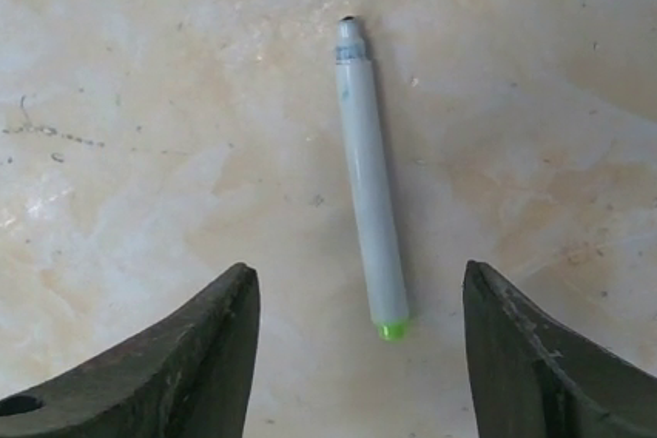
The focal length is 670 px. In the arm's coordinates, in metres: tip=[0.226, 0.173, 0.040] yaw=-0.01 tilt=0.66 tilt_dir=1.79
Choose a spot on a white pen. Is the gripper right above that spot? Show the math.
White pen: pixel (358, 104)
Spot straight below the gripper: (382, 240)
Error right in the picture ~ -0.006 m
Error up in the picture ~ 0.036 m
Picture right, in the arm's axes = (cos(yaw), sin(yaw)) = (cos(-0.01), sin(-0.01)) = (1.000, -0.010)
Picture up, in the arm's axes = (-sin(yaw), cos(yaw)) = (0.010, 1.000)
Move = error right * picture right + error up * picture up = -0.006 * (1.000, -0.010) + 0.036 * (0.010, 1.000) = (-0.006, 0.036) m
Goal = tip + move = (0.226, 0.173) + (-0.006, 0.036) = (0.220, 0.209) m
Length of the move = sqrt((-0.006)**2 + 0.036**2) = 0.036 m
Lined up (within 0.02 m)? 0.036 >= 0.02, so no
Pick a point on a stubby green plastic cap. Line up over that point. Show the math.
Stubby green plastic cap: pixel (390, 330)
Spot straight below the gripper: (382, 240)
Error right in the picture ~ 0.003 m
Error up in the picture ~ -0.023 m
Picture right, in the arm's axes = (cos(yaw), sin(yaw)) = (cos(-0.01), sin(-0.01)) = (1.000, -0.010)
Picture up, in the arm's axes = (-sin(yaw), cos(yaw)) = (0.010, 1.000)
Move = error right * picture right + error up * picture up = 0.003 * (1.000, -0.010) + (-0.023) * (0.010, 1.000) = (0.003, -0.023) m
Goal = tip + move = (0.226, 0.173) + (0.003, -0.023) = (0.229, 0.150) m
Length of the move = sqrt(0.003**2 + (-0.023)**2) = 0.023 m
Lined up already (within 0.02 m)? 0.023 >= 0.02, so no
